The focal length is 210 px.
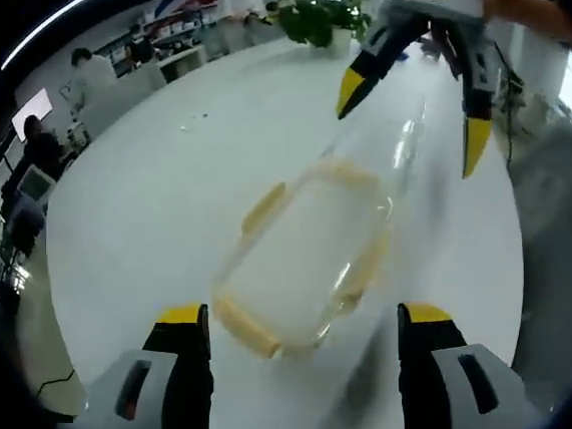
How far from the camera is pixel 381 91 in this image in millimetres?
379

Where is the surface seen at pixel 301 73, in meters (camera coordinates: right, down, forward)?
(0.034, -0.385, 0.491)

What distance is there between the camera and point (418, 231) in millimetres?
184

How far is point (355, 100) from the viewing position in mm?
164

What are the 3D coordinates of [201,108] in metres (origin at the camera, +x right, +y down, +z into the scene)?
(-0.205, -0.247, 0.432)

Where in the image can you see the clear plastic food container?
[303, 252]

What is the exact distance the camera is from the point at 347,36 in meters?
0.524

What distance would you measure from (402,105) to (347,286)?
0.369 meters

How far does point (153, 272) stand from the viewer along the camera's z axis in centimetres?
19.9

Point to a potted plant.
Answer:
[322, 16]

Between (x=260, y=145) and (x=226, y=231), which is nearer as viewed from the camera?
(x=226, y=231)

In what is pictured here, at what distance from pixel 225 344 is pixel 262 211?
13.7 centimetres

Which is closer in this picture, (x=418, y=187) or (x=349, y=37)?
(x=418, y=187)

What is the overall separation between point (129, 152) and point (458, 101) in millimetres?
824

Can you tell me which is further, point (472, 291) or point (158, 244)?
point (158, 244)

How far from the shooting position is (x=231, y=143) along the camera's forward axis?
0.312 m

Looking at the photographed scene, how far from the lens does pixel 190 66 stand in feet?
8.108

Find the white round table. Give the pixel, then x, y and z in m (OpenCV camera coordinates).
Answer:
[157, 186], at (-0.198, -0.040, 0.283)

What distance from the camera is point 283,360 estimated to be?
13.8 cm

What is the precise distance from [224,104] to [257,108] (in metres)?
0.103
